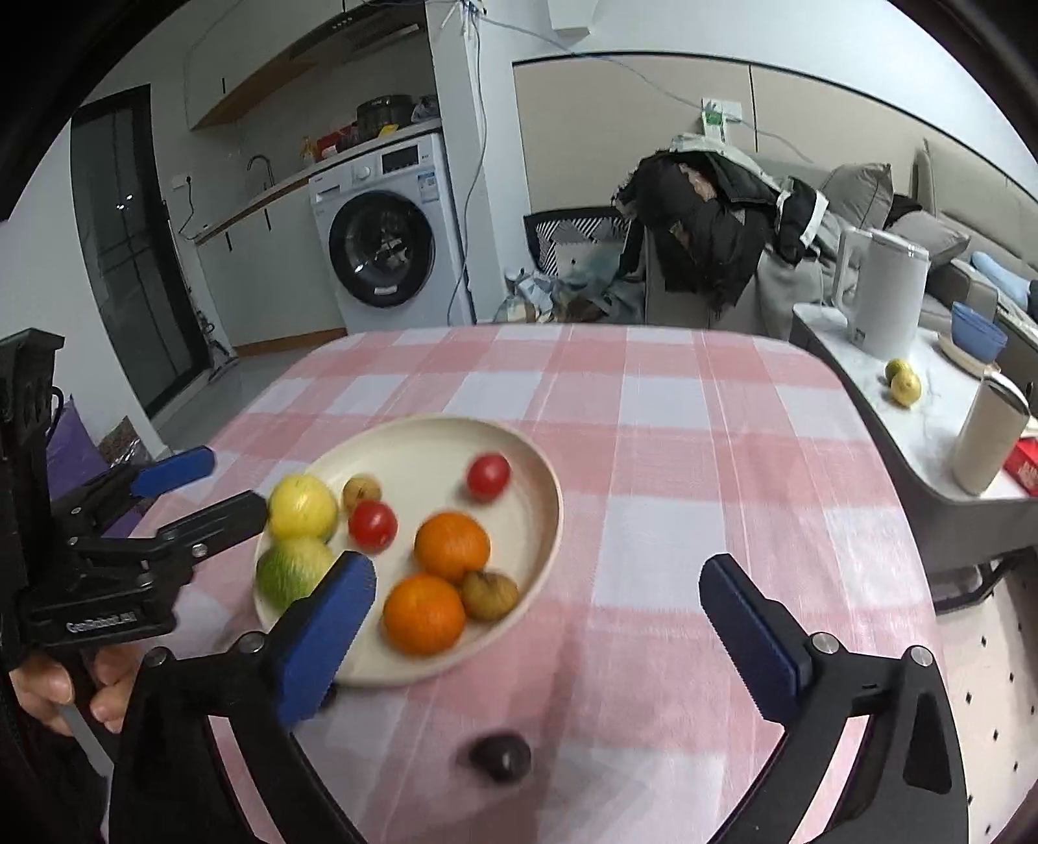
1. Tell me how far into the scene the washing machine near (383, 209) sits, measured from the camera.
Depth: 125.6 centimeters.
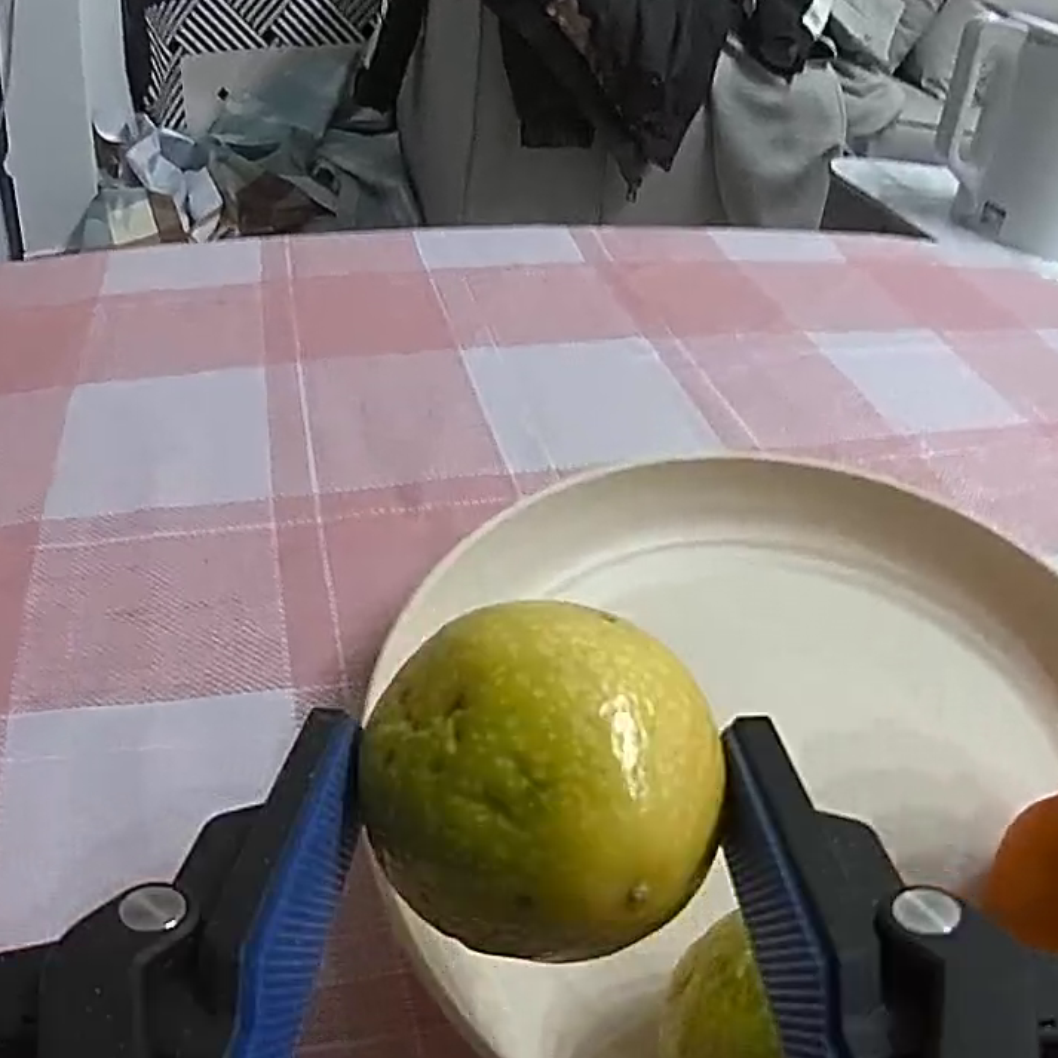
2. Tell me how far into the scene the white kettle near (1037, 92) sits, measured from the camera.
Depth: 78.8 centimeters.
